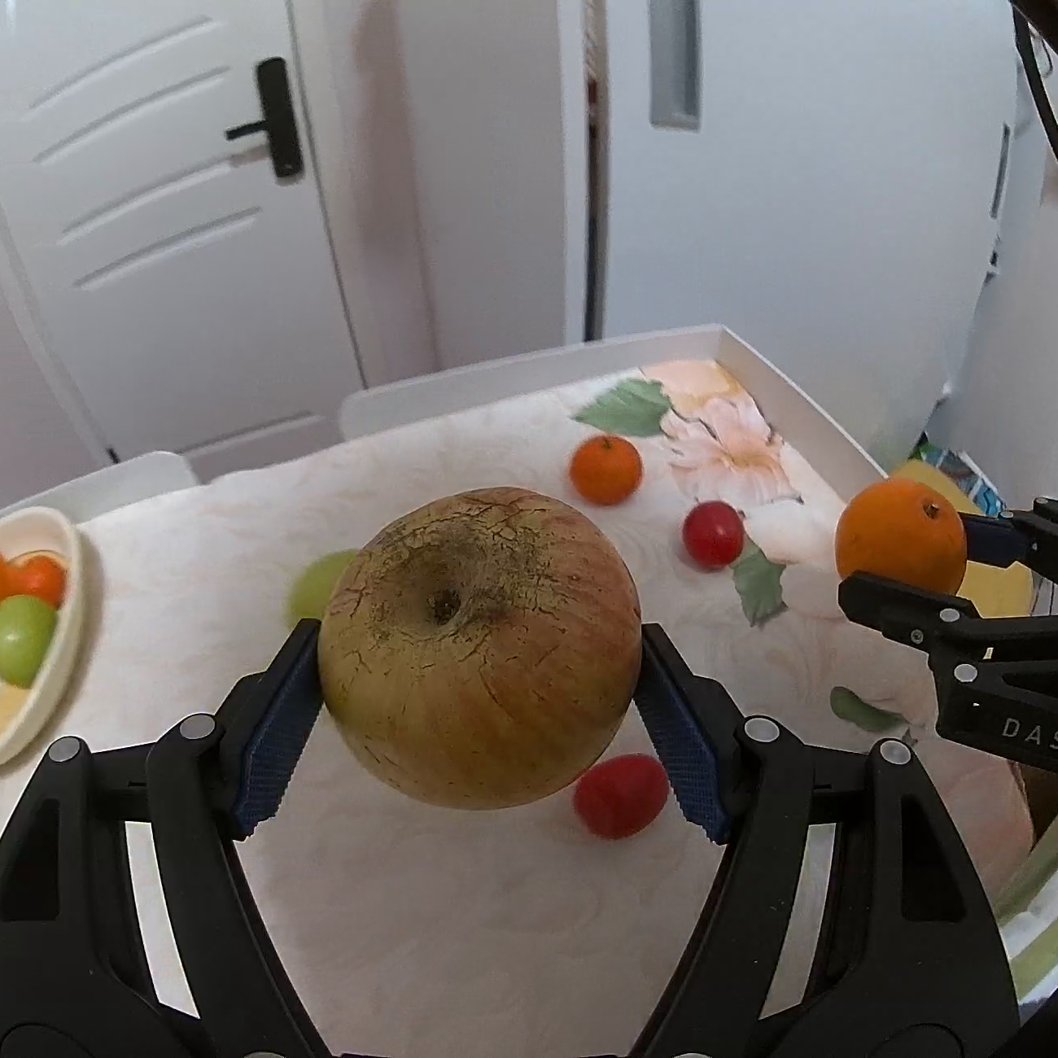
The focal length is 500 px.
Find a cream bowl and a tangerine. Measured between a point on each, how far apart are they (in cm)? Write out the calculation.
Cream bowl: pixel (67, 636), depth ~ 18.5 cm
Tangerine: pixel (605, 469), depth ~ 24.5 cm
Gap across the image ~ 28.7 cm
Depth gap = 24.5 - 18.5 = 6.0 cm
Total distance = sqrt(gap across the image**2 + depth gap**2) = sqrt(28.7**2 + 6.0**2) = 29.3 cm
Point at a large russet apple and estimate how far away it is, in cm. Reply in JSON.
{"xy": [482, 644], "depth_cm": 7.9}
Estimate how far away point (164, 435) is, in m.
1.14
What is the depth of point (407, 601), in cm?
9.2
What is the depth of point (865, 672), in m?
0.17
